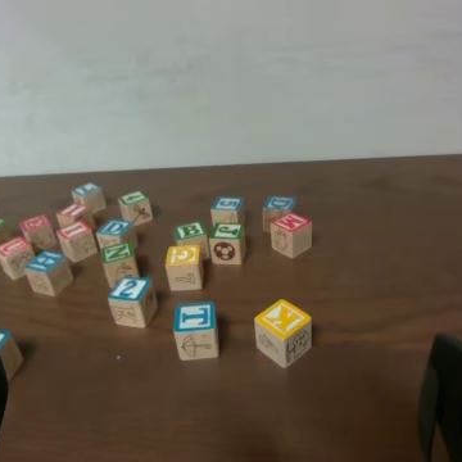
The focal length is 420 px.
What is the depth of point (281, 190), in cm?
53.6
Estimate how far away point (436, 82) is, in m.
0.532
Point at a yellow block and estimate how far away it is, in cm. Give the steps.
Pixel: (282, 318)
Edges: (267, 308), (299, 329)
Apparent size = sqrt((299 - 267)^2 + (329 - 308)^2) = 38 px
Physical size ≈ 2.8 cm
Distance = focal length * physical size / apparent size = 420 * 2.8 / 38 = 30.9 cm
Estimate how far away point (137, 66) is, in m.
0.576
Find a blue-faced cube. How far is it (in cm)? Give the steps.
Pixel: (194, 320)
Edges: (193, 303), (198, 358)
Apparent size = sqrt((198 - 193)^2 + (358 - 303)^2) = 55 px
Physical size ≈ 4.1 cm
Distance = focal length * physical size / apparent size = 420 * 4.1 / 55 = 31.3 cm
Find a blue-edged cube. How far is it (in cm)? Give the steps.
Pixel: (49, 273)
Edges: (39, 255), (58, 293)
Apparent size = sqrt((58 - 39)^2 + (293 - 255)^2) = 42 px
Physical size ≈ 4.2 cm
Distance = focal length * physical size / apparent size = 420 * 4.2 / 42 = 42.0 cm
